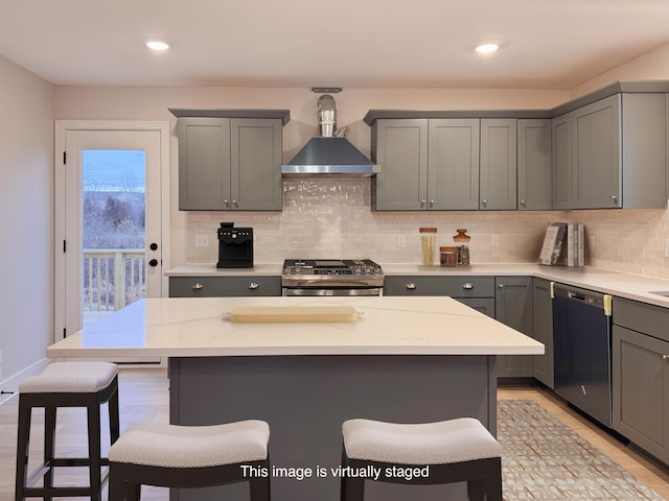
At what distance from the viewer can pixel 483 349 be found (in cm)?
182

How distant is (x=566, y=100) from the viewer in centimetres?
512

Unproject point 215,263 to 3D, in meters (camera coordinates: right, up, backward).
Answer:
(-1.08, -0.12, -5.06)

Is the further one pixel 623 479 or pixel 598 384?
pixel 598 384

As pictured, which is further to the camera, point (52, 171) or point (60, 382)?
point (52, 171)

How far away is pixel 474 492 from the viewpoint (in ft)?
4.77

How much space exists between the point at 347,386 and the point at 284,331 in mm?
306

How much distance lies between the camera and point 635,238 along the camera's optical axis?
4062 mm

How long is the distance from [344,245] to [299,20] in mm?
2168

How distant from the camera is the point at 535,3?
3.13 m

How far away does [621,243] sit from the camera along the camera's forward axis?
4.22 metres

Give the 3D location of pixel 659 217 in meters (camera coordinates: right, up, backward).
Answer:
(2.21, 0.22, -3.79)

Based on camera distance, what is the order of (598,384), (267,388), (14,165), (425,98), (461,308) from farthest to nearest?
1. (425,98)
2. (14,165)
3. (598,384)
4. (461,308)
5. (267,388)

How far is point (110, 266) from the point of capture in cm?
502

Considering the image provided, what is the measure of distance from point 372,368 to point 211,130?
3180 mm

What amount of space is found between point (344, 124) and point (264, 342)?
11.5 ft

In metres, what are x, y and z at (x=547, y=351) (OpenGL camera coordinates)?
(1.59, -0.76, -4.18)

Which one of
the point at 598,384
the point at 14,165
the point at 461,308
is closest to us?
the point at 461,308

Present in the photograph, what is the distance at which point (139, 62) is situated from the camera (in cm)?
425

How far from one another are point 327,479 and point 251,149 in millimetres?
3179

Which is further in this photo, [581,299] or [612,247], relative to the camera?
[612,247]

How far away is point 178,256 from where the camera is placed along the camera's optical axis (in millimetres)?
5020

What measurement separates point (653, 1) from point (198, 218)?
373 cm
